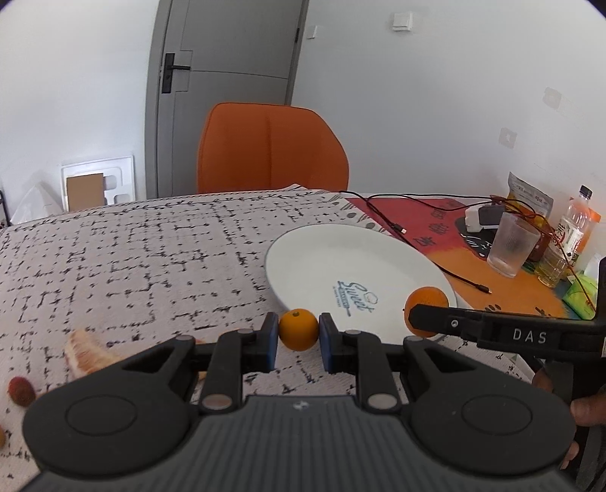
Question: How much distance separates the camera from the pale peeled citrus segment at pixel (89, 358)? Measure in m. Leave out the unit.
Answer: 0.161

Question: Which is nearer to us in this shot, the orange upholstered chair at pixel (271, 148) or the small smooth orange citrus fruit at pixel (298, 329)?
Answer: small smooth orange citrus fruit

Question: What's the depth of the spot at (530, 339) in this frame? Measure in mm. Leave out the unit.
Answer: 103

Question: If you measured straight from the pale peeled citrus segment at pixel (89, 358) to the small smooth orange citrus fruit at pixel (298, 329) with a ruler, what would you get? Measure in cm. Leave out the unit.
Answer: 16.9

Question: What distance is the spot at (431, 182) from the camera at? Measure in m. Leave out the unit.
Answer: 0.901

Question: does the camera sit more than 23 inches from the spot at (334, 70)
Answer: yep

